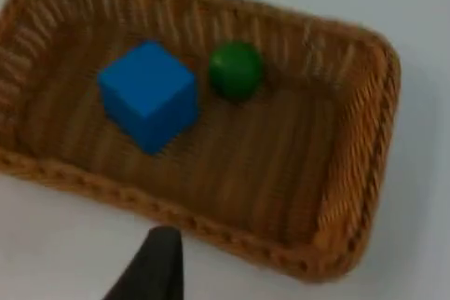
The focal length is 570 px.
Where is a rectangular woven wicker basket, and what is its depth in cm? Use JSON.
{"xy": [274, 179], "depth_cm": 41.7}
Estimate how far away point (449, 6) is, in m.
0.537
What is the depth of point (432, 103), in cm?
47.2
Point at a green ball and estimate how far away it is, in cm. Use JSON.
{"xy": [237, 62], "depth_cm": 42.9}
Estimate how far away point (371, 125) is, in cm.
38.5
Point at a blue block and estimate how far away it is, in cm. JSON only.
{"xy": [149, 93], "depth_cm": 39.1}
